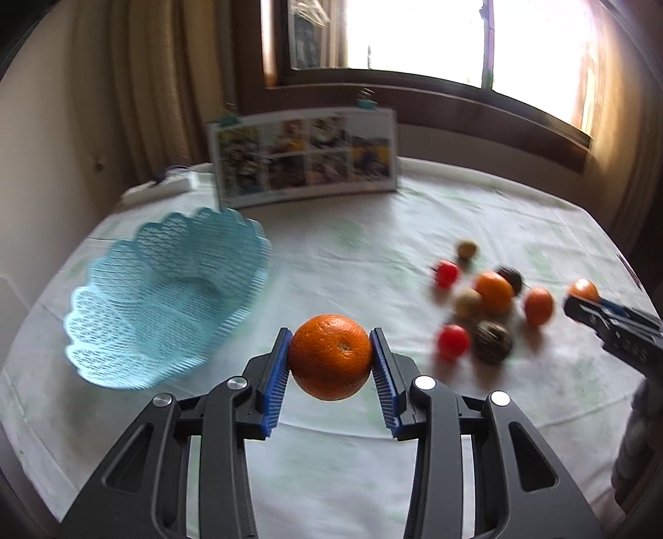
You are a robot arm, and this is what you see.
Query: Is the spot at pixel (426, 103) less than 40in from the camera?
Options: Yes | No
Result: Yes
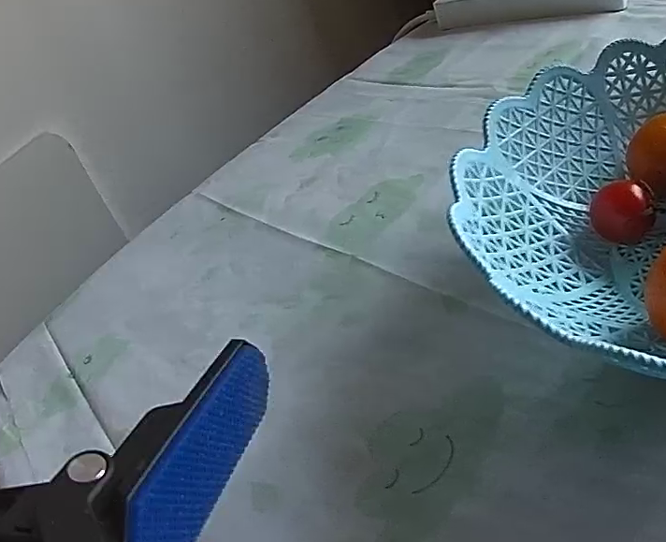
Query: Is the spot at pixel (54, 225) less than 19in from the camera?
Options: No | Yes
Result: No
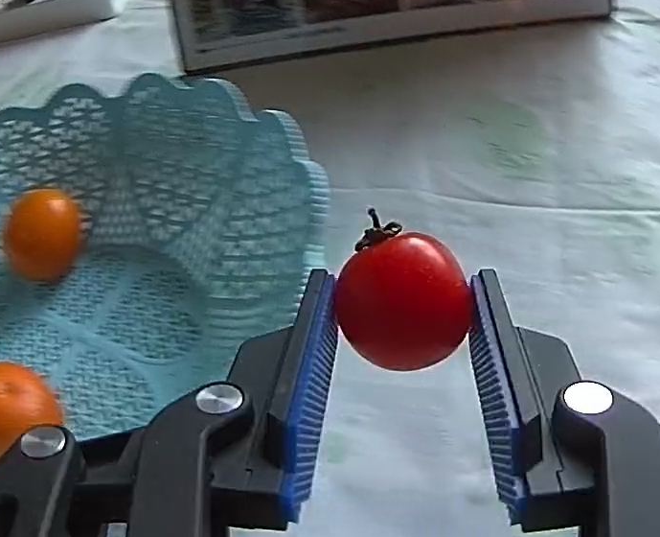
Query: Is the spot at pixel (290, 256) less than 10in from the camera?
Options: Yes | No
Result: Yes
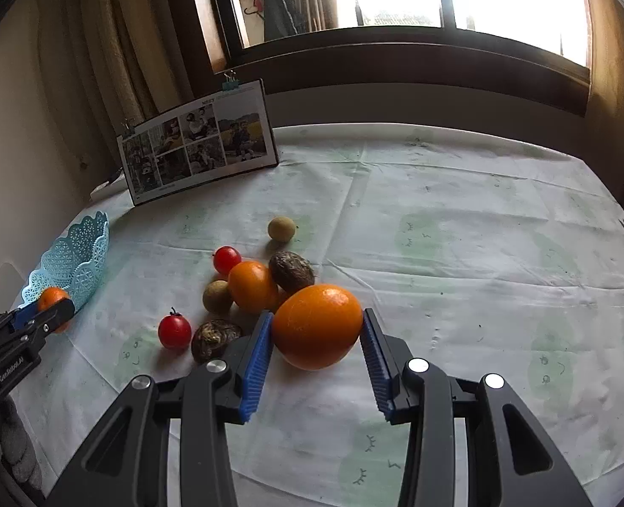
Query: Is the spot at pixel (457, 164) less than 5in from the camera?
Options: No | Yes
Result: No
